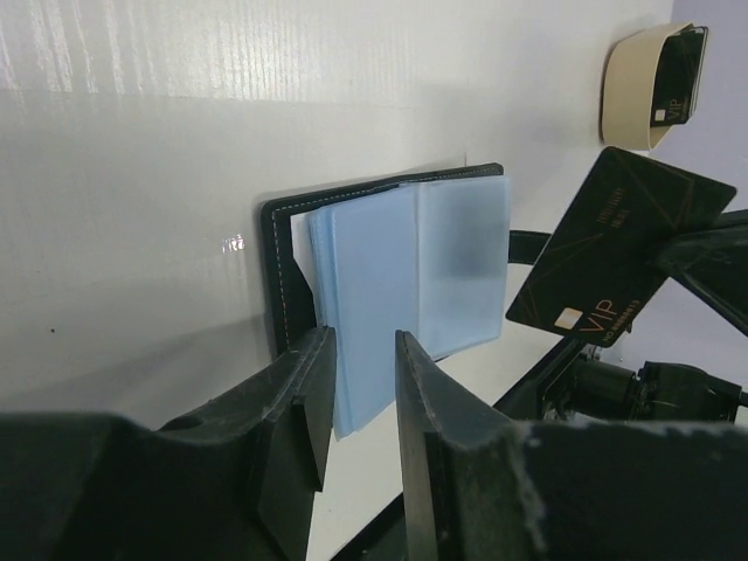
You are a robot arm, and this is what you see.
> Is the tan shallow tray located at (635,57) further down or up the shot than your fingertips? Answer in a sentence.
In the shot, the tan shallow tray located at (635,57) appears further up.
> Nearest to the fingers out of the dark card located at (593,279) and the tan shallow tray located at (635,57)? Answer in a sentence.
The fingertips lie closer to one of the dark card located at (593,279) and the tan shallow tray located at (635,57): the dark card.
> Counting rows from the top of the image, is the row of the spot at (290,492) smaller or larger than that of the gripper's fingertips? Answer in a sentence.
The row number is larger for the spot at (290,492).
